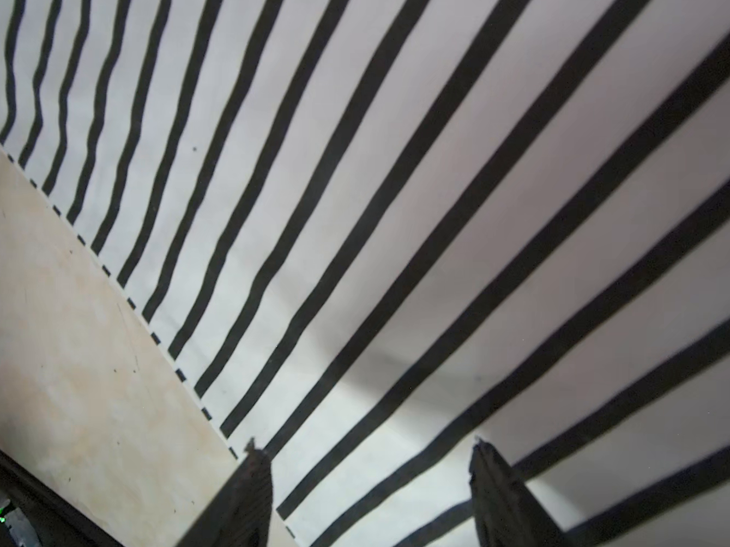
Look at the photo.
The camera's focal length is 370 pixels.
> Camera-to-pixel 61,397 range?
around 233 mm
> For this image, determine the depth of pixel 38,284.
around 206 mm
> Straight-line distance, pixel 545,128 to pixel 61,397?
around 292 mm
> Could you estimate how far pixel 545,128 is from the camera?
around 78 mm
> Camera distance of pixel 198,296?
around 146 mm
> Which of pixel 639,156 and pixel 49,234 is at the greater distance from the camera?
pixel 49,234
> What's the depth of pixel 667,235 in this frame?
around 73 mm
